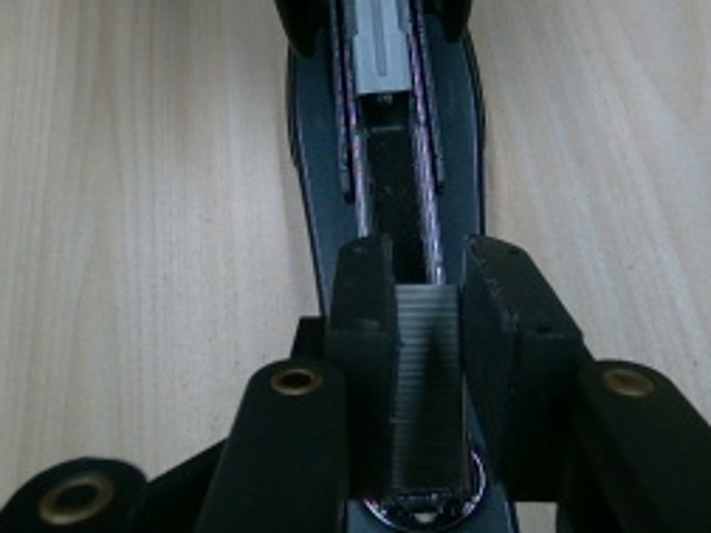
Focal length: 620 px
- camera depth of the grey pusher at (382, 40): 13.6 centimetres
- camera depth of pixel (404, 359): 10.4 centimetres
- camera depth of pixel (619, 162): 16.8 centimetres
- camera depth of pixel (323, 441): 6.3 centimetres
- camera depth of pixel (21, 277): 17.5 centimetres
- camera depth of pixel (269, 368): 7.5 centimetres
